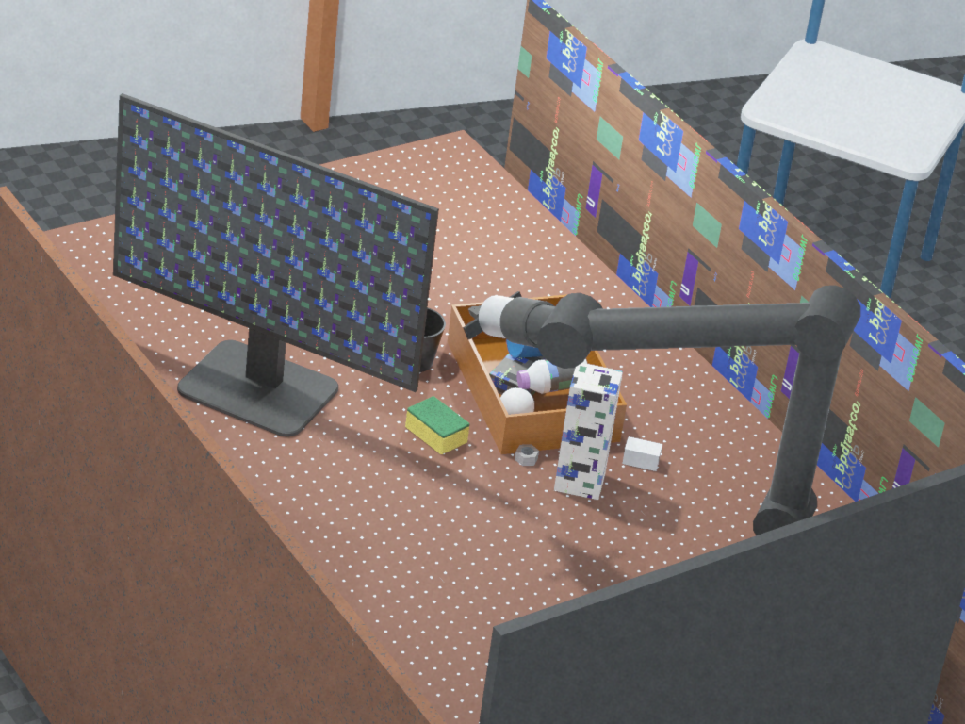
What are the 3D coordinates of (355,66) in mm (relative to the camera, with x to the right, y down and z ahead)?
(-307, -715, 6801)

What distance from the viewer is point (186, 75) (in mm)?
6650

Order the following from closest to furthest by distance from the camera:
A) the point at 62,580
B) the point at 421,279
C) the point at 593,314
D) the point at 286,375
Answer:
the point at 593,314 < the point at 421,279 < the point at 286,375 < the point at 62,580

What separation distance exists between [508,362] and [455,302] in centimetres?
22.4

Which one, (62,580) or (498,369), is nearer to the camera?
(498,369)

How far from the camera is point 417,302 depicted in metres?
4.225

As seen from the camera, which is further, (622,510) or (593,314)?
(622,510)

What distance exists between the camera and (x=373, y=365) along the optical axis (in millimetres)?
4330

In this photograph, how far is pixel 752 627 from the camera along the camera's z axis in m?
3.990

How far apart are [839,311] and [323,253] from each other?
0.827m

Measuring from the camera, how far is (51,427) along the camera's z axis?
15.478 feet

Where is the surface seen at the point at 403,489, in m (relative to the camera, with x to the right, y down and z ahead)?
(-0.121, 0.196, 4.311)

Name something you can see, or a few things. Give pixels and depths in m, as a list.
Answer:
- sponge (437, 425): 4.385 m
- block (642, 453): 4.401 m

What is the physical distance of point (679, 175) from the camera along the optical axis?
4.803 meters

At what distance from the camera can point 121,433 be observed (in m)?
4.455

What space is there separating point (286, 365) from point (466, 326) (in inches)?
20.97

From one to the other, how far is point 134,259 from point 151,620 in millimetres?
590

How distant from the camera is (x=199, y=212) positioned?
4330mm
